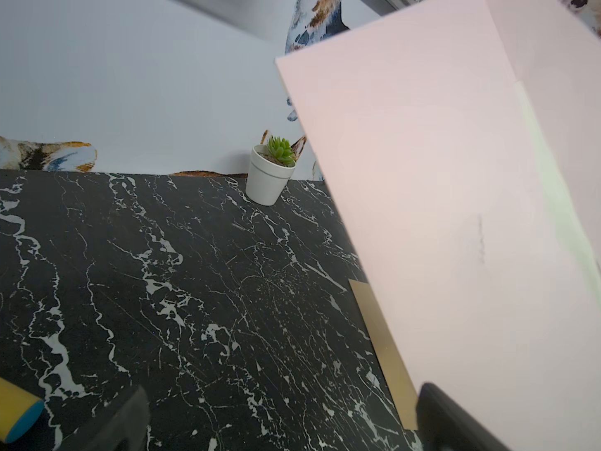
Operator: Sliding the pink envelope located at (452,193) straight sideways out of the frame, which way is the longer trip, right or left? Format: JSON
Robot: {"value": "left"}
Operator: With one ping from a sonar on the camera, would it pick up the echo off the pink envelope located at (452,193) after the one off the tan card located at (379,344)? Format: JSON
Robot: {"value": "no"}
